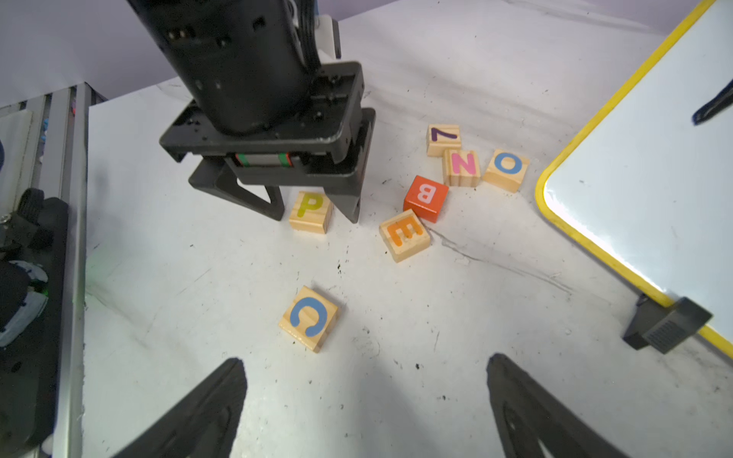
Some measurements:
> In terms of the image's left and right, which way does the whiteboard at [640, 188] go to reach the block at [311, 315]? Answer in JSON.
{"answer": "left"}
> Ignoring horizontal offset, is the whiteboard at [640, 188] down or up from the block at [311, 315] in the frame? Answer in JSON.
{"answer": "up"}
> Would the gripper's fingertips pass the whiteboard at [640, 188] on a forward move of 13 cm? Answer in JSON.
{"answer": true}
